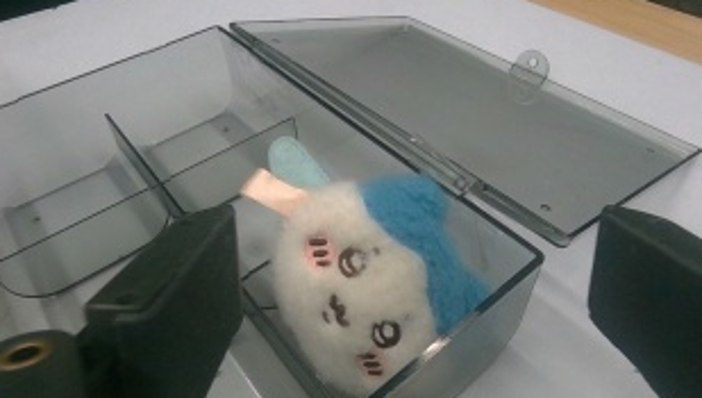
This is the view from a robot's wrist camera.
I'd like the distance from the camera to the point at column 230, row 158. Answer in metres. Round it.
0.20 m.
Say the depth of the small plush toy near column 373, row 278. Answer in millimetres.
126 mm.
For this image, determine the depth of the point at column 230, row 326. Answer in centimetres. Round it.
9 cm.
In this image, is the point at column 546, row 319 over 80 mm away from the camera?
Yes.
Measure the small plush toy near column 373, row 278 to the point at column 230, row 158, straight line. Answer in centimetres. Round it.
9 cm.
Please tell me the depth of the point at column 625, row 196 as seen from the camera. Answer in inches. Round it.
8 in.
